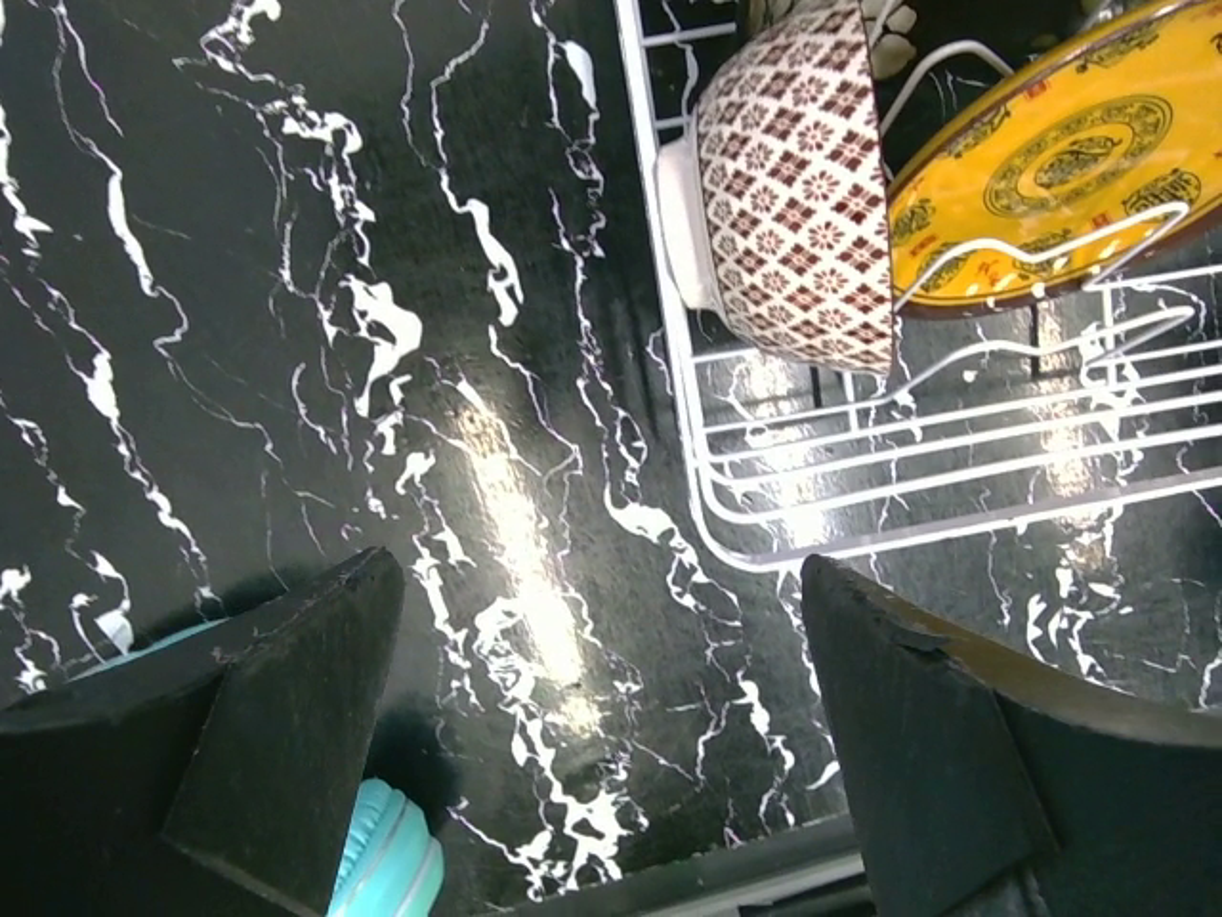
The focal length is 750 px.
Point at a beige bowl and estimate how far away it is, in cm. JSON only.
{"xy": [770, 186], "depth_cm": 19.3}
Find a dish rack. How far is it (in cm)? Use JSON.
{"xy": [1072, 405], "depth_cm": 33.3}
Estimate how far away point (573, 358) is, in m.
0.321
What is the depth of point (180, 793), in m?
0.071
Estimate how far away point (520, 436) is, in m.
0.327
